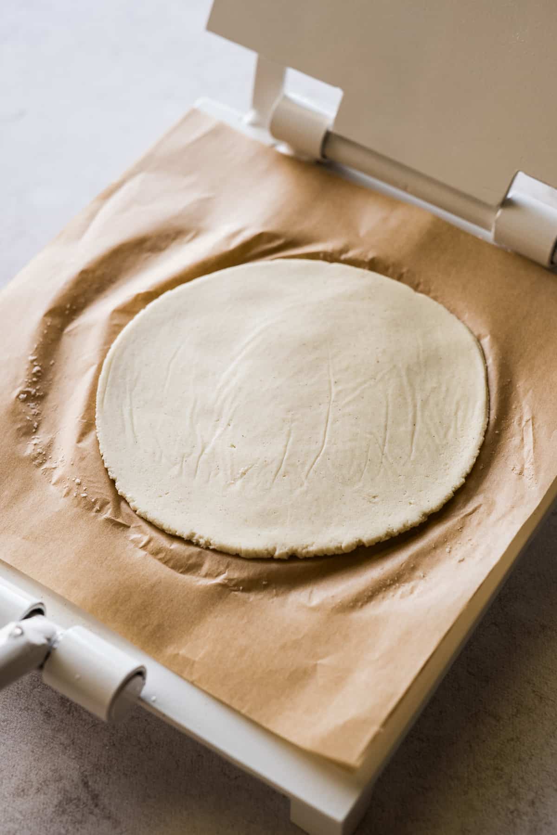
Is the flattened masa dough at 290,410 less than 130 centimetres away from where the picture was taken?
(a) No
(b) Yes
(b) Yes
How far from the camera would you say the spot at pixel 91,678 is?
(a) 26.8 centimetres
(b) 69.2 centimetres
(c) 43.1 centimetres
(c) 43.1 centimetres
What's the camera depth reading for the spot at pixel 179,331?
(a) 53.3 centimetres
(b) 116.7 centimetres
(a) 53.3 centimetres
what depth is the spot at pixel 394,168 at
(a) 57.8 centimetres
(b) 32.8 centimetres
(a) 57.8 centimetres
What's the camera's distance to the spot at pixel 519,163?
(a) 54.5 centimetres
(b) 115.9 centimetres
(a) 54.5 centimetres
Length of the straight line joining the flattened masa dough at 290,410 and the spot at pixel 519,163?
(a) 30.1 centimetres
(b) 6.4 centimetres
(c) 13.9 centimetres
(c) 13.9 centimetres
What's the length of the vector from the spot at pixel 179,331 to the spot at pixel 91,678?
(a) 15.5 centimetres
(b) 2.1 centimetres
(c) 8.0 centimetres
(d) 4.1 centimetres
(a) 15.5 centimetres
